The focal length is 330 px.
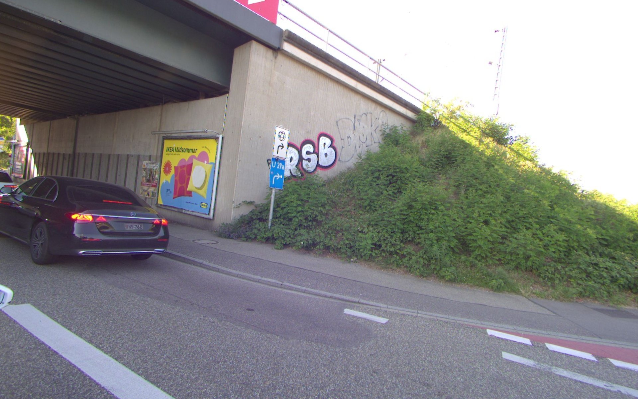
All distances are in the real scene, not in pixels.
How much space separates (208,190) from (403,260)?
22.4 ft

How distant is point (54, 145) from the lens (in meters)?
21.7

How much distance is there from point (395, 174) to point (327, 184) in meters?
3.12

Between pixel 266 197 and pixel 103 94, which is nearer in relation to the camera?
pixel 266 197

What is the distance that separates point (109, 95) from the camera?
50.7ft

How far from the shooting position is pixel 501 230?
8114 millimetres

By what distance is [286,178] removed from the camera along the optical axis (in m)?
11.9

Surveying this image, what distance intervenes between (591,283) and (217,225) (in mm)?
10267

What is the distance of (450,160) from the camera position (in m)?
12.9

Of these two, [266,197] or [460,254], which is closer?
[460,254]

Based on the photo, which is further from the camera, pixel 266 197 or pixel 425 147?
pixel 425 147

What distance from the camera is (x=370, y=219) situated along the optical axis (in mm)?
9379

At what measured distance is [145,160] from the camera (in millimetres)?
14250

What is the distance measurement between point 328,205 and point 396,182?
2.52 meters

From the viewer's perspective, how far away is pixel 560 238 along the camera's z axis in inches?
312

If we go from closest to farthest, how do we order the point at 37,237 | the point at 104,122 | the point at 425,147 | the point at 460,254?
the point at 37,237, the point at 460,254, the point at 425,147, the point at 104,122

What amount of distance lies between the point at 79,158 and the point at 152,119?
8346 mm

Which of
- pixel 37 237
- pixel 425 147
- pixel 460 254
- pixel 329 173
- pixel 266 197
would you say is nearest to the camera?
pixel 37 237

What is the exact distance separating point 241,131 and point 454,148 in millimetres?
8156

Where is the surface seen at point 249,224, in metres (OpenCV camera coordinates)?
(-2.36, 0.51, 10.87)

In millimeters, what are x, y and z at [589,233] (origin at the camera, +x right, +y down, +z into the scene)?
(7222, 653, 8788)

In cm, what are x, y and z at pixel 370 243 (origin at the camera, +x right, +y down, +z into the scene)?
(129, 88, 844)

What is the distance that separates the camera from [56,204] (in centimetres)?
549
